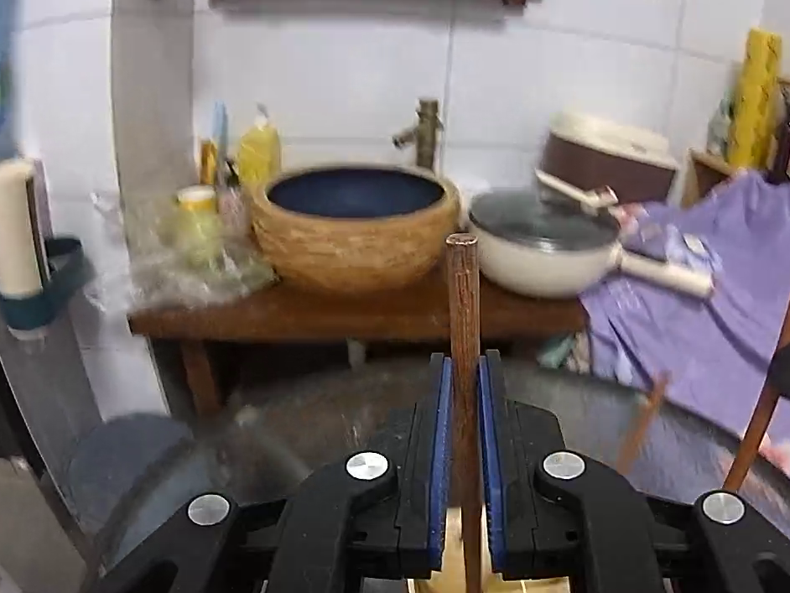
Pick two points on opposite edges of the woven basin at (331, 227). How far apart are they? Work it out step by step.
Actual span ≈ 34.3 cm
Opposite edges: (254, 229), (452, 229)
Span in pixels = 452 − 254 = 198 px
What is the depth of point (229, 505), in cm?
6.4
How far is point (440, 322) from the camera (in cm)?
81.6
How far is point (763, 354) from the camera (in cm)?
77.3
